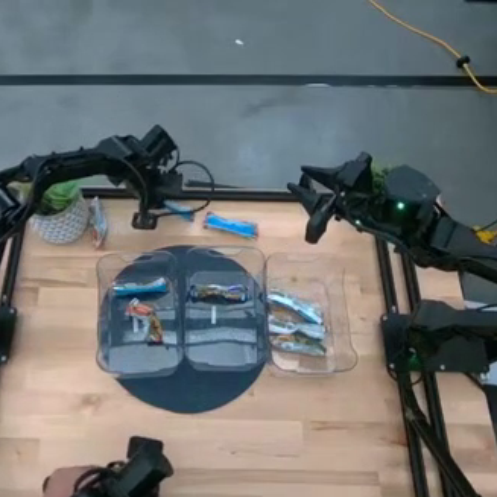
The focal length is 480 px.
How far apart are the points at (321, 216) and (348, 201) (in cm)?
4.9
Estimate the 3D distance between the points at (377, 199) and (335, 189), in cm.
9.6
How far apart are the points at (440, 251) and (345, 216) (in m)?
0.15
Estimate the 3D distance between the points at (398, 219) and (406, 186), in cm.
5.5
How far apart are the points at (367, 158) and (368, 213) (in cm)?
10.6
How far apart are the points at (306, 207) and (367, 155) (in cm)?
13.0
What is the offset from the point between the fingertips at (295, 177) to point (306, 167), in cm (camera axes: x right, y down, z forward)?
1.8, -1.6, -0.2
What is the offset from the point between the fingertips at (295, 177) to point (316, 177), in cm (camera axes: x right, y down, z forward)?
3.8, 0.0, 0.1
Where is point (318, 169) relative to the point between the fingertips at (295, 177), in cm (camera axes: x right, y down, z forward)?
3.7, -1.1, -1.2
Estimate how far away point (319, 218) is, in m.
0.77
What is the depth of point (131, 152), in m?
0.91
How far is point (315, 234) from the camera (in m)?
0.77
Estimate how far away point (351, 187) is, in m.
0.73
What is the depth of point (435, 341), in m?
0.92
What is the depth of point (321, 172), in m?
0.83
